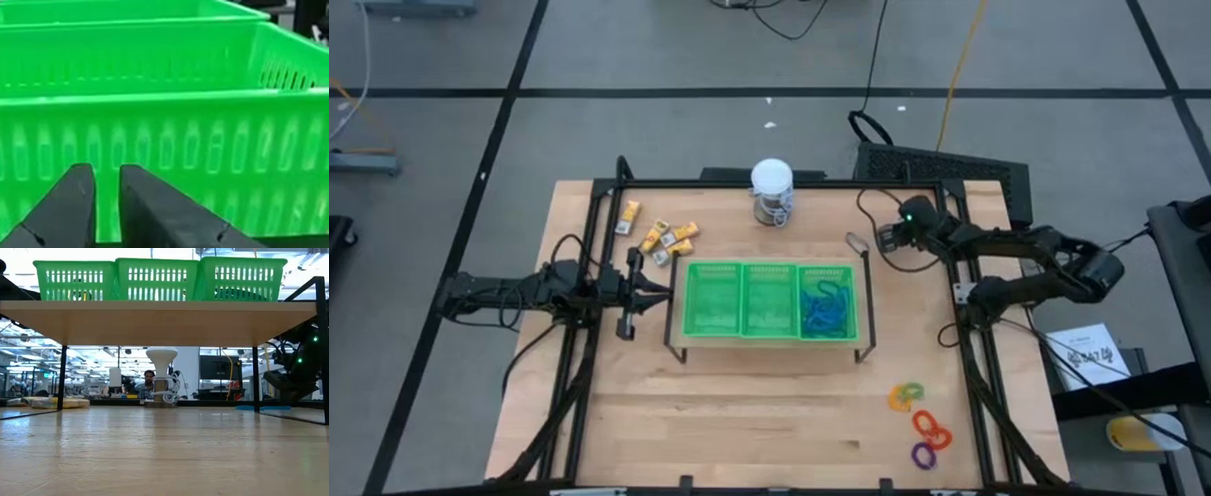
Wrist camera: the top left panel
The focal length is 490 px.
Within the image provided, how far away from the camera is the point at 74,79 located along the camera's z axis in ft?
1.279

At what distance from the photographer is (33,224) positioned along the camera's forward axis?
74 mm

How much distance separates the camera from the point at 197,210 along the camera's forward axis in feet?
0.277

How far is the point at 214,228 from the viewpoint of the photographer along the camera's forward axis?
0.077 meters

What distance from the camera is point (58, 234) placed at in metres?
0.071

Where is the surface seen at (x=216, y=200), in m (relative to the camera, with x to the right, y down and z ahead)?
(0.023, 0.036, 0.250)

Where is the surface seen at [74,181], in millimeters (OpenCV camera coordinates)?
(-17, 11, 94)

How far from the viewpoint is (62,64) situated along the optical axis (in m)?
0.383

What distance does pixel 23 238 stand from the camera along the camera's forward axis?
69 mm

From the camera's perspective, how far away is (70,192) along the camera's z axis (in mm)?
88

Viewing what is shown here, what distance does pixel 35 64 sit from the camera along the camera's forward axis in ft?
1.243
